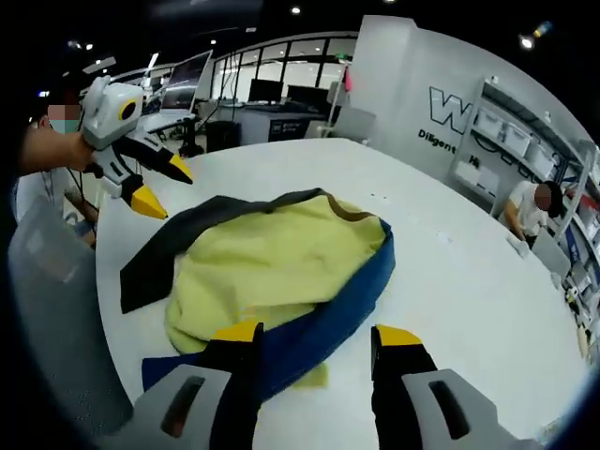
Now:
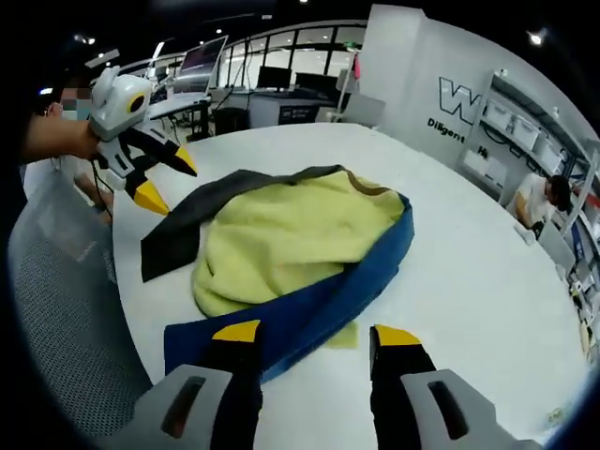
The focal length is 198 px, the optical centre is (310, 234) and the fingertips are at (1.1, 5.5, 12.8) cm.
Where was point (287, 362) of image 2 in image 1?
[265, 395]
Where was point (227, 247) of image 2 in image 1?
[197, 285]
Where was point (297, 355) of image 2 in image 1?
[272, 392]
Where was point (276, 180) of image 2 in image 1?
[252, 207]
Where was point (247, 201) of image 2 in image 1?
[220, 233]
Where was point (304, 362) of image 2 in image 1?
[276, 398]
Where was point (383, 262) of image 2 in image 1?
[359, 299]
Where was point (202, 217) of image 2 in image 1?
[177, 248]
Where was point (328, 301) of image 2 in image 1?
[298, 341]
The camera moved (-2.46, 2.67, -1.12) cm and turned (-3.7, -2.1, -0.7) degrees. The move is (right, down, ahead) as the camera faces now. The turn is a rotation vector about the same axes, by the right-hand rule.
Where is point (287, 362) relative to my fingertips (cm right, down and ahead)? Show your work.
Same point in image 1: (265, 395)
Lens distortion: too large to triangulate
Depth by eye: about 14.0 cm
Right of the camera: about -2.0 cm
Down from the camera: about 10.7 cm
From the fingertips = (right, down, depth) - fingertips = (-2.0, 10.7, 14.0) - (1.1, 5.5, 12.8) = (-3.1, 5.2, 1.2) cm
If I closed now, would that point be between the fingertips? no
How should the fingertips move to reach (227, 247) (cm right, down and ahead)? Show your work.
Same point in image 1: (197, 285)
Lens distortion: too large to triangulate
Depth by eye: about 19.5 cm
Right of the camera: about -8.8 cm
Down from the camera: about 1.4 cm
From the fingertips = (right, down, depth) - fingertips = (-8.8, 1.4, 19.5) - (1.1, 5.5, 12.8) = (-9.9, -4.1, 6.7) cm
If I closed now, would that point be between the fingertips? no
